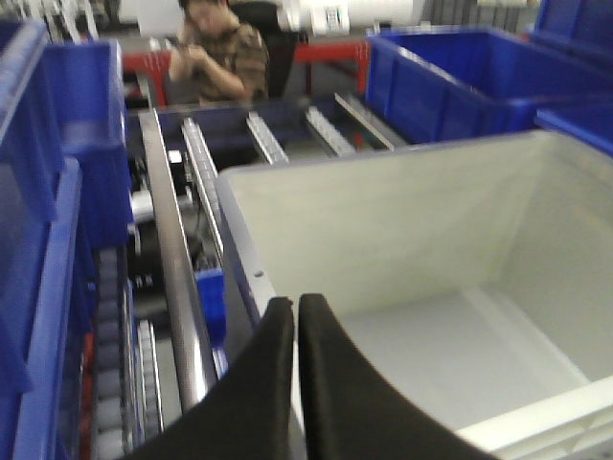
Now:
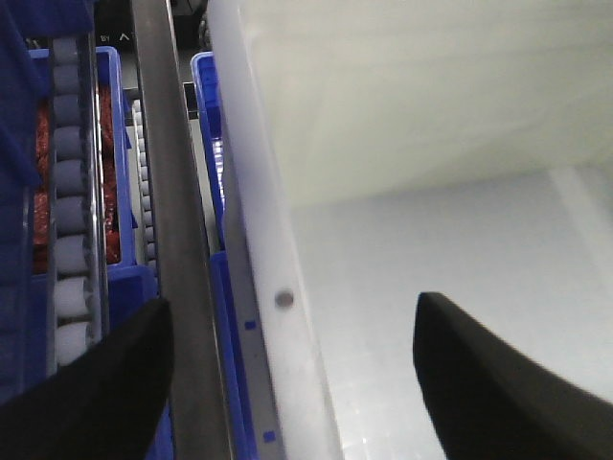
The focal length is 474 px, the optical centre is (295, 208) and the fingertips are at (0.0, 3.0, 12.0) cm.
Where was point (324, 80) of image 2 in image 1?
[280, 219]
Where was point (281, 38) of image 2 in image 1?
[253, 197]
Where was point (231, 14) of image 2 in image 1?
[226, 182]
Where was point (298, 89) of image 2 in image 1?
[266, 228]
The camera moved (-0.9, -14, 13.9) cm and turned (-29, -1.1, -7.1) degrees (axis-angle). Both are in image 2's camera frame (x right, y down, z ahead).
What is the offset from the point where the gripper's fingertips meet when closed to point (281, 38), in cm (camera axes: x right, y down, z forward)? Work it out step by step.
In image 1: (253, 197)
Lens distortion: small
Corrected for the turn = (253, 197) rotated by (29, 1.1, 7.1) degrees = (275, -74)
Shift in y = -74 - 38 = -112 px
Pixels from centre = -74 - 208 = -282 px
Depth = (focal length * move down - pixels from centre * move ahead) / shift = (474 * (-14) - (-282) * 13.9) / (-112) = (-6636 - (-3919.8)) / (-112) = -2716.2 / (-112) = 24.3 cm
Right of the camera = (x - centre x) * depth / focal length = (281 - 295) * 24.3 / 474 = -0.7 cm
Down from the camera = (y - centre y) * depth / focal length = (38 - 208) * 24.3 / 474 = -8.7 cm
Offset = (right, down, depth) - fingertips = (-0.7, -8.7, 24.3) - (0.0, 3.0, 12.0) = (-0.7, -11.7, 12.3) cm
Between the fingers? no
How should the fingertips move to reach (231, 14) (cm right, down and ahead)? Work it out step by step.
In image 1: (226, 182)
Lens distortion: small
Corrected for the turn = (226, 182) rotated by (29, 1.1, 7.1) degrees = (245, -99)
Shift in y = -99 - 14 = -113 px
Pixels from centre = -99 - 208 = -307 px
Depth = (focal length * move down - pixels from centre * move ahead) / shift = (474 * (-14) - (-307) * 13.9) / (-113) = (-6636 - (-4267.3)) / (-113) = -2368.7 / (-113) = 21.0 cm
Right of the camera = (x - centre x) * depth / focal length = (231 - 295) * 21.0 / 474 = -2.8 cm
Down from the camera = (y - centre y) * depth / focal length = (14 - 208) * 21.0 / 474 = -8.6 cm
Offset = (right, down, depth) - fingertips = (-2.8, -8.6, 21.0) - (0.0, 3.0, 12.0) = (-2.8, -11.6, 9.0) cm
Between the fingers? no
